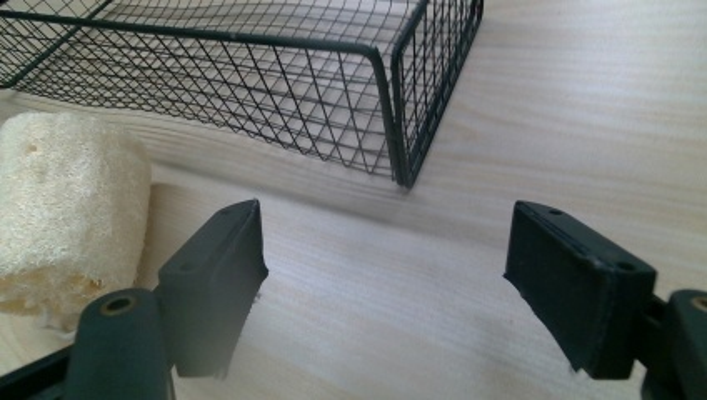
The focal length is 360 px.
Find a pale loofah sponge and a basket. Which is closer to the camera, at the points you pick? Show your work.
Pale loofah sponge: at (74, 162), depth ≈ 15.6 cm
Basket: at (322, 77), depth ≈ 21.5 cm
Compare the depths: 15.6 < 21.5
Closer to the camera: pale loofah sponge
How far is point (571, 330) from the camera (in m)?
0.077
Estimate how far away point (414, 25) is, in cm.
12.5
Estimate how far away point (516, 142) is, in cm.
17.6
